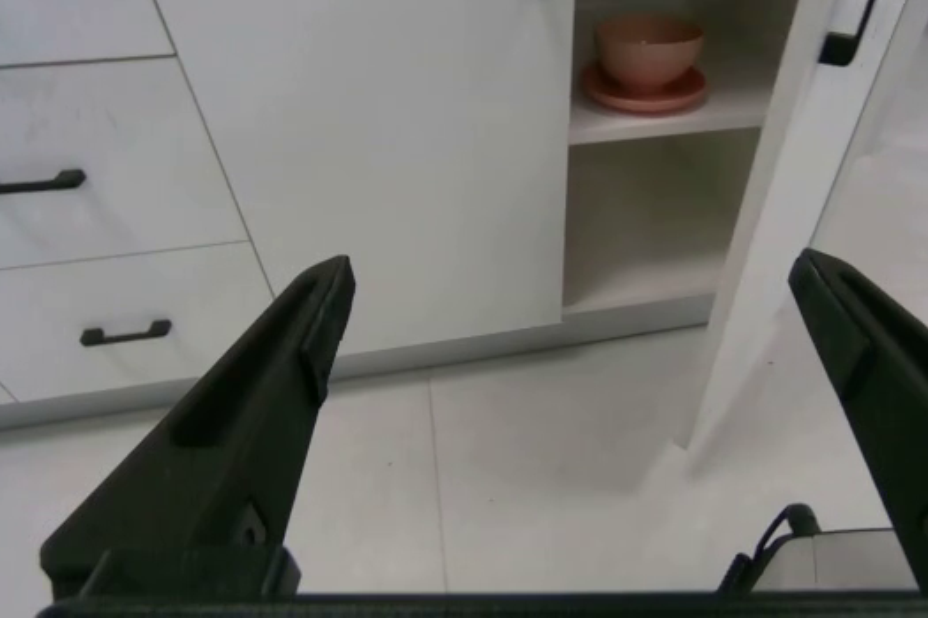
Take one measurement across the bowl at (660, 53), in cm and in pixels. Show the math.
True span ≈ 12.5 cm
Endpoints: (598, 53), (697, 53)
Span in pixels = 697 − 598 = 99 px
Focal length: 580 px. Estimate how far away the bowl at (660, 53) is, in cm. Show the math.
Distance from the camera = focal length × true span ÷ span in pixels = 580 × 12.5 ÷ 99 = 73.2 cm
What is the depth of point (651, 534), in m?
0.754
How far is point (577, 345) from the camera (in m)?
0.968
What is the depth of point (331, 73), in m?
0.579
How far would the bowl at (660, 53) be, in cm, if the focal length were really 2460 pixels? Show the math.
Distance from the camera = focal length × true span ÷ span in pixels = 2460 × 12.5 ÷ 99 = 310.6 cm
